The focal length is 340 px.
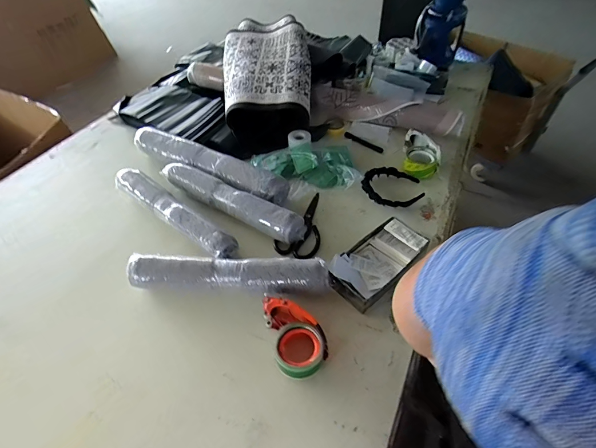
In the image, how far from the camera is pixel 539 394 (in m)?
0.095

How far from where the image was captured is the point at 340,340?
0.638 metres

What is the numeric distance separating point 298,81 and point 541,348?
96.0 cm

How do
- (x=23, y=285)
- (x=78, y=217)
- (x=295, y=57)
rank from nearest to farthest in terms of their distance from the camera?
(x=23, y=285)
(x=78, y=217)
(x=295, y=57)

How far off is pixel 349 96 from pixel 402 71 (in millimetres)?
202

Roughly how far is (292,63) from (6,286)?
903 mm

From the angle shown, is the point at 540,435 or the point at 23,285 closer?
the point at 540,435

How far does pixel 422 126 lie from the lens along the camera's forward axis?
0.944 metres

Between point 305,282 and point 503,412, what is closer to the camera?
point 503,412

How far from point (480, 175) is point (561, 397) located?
202.7 centimetres

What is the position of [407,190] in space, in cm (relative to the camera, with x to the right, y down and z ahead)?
(28.4, -8.7, 87.5)

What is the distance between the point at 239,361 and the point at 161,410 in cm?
14.7

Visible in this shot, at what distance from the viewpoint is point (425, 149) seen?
917mm

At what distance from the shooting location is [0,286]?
742 millimetres

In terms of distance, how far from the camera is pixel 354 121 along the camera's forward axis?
41.33 inches

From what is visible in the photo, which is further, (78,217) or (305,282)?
(78,217)

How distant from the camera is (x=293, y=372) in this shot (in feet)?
1.855

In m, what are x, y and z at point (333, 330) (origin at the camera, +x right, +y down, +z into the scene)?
(0.069, 0.205, 0.649)

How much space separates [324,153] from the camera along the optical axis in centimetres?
91.5

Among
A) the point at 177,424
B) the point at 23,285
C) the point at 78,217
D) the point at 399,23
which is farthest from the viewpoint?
the point at 399,23

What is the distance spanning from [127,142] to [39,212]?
1.021ft

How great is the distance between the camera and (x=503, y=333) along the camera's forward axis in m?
0.106

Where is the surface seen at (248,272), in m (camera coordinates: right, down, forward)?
(-0.098, 0.097, 0.672)
